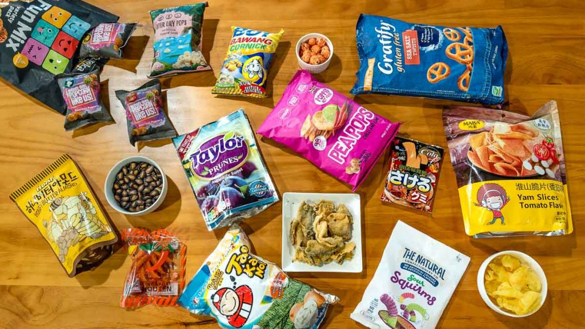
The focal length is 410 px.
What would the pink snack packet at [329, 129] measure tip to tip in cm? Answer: around 22 centimetres
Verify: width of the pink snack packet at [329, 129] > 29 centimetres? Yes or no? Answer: no
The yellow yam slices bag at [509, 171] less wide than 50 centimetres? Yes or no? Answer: yes
